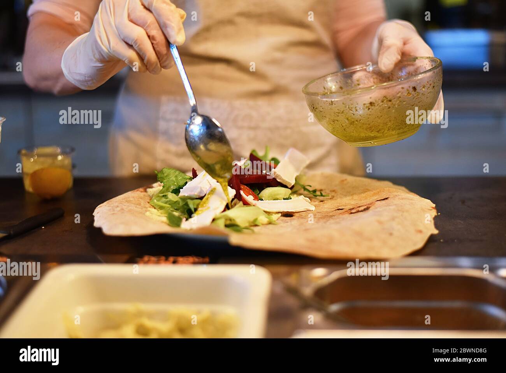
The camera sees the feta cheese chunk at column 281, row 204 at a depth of 81.3cm.
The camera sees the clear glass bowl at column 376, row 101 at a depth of 79.1cm.
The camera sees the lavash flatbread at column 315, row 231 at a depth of 70.7cm.
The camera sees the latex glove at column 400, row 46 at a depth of 87.1cm.
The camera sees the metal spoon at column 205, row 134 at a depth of 78.6cm.
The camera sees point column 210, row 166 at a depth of 78.4cm.
